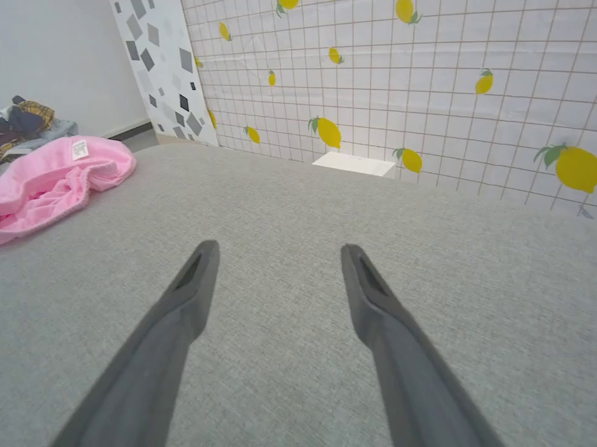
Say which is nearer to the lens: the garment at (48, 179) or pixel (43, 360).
Pixel (43, 360)
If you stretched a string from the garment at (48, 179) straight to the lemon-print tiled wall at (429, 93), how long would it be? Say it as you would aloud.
Seventy-two centimetres
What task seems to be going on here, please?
Possibly handling or sorting clothes
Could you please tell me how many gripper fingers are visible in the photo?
There are two gripper fingers visible.
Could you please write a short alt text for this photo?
Two dark gripper fingers reach over a grey surface with pink fabric to the left and a lemon-patterned backdrop behind.
